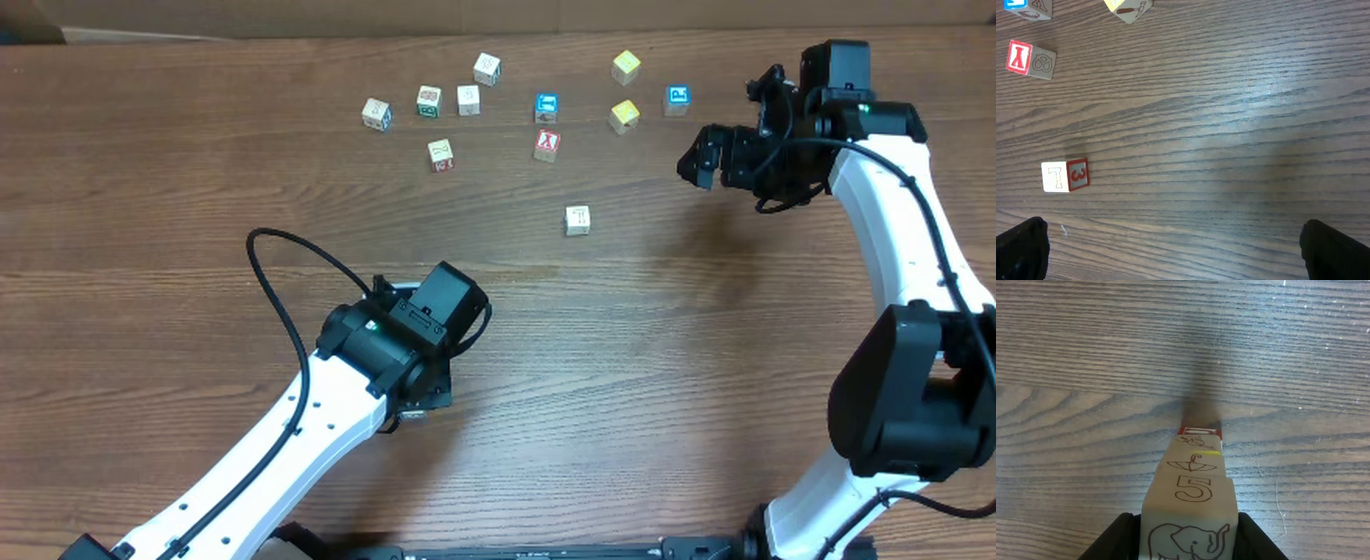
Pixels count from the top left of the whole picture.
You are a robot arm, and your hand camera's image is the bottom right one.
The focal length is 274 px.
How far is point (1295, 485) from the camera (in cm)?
20.1
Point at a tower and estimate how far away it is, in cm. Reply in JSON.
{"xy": [1191, 482], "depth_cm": 10.6}
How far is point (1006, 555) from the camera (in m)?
0.255
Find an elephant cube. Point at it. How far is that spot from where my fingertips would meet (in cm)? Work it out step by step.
Where the fingertips would meet: at (1175, 528), depth ≈ 9.5 cm
Elephant cube: at (1185, 545), depth ≈ 8.4 cm
Ahead = object depth - fingertip depth = 8.4 - 9.5 = -1.1 cm
Right of the fingertips ≈ 0.3 cm
Down from the fingertips ≈ 0.1 cm
Distance = √(ahead² + right² + down²) = √((-1.1)² + 0.3² + 0.1²) = 1.1 cm
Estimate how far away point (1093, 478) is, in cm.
22.1
